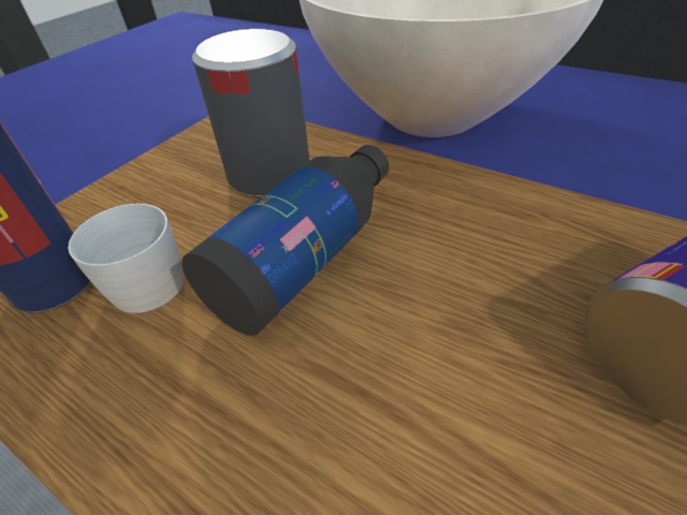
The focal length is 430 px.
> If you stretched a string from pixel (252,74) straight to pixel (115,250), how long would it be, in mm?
151 millimetres
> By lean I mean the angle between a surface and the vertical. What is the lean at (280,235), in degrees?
56°
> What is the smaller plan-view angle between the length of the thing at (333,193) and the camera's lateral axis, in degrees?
55°
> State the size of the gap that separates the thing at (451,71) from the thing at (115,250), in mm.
179 millimetres
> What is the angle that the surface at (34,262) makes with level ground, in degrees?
90°
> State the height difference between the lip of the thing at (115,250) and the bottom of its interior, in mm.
41 millimetres
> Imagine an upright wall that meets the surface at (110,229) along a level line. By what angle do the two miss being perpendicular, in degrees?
87°
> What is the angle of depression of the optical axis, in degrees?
44°
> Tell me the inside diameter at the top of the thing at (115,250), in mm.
55 millimetres
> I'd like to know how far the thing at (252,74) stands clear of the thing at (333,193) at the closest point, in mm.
32 millimetres
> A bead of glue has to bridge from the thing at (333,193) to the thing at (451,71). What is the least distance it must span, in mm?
50 millimetres
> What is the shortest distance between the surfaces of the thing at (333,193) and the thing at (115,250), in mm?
18 millimetres
